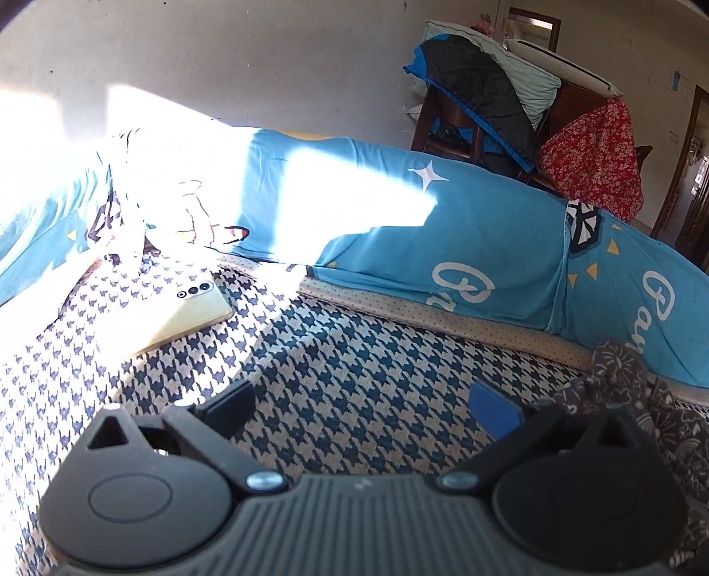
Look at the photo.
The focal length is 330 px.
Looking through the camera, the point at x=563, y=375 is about thirty-four centimetres away.
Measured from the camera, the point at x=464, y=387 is thirty-two centimetres away.
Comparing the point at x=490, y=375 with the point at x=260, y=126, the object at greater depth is the point at x=260, y=126.
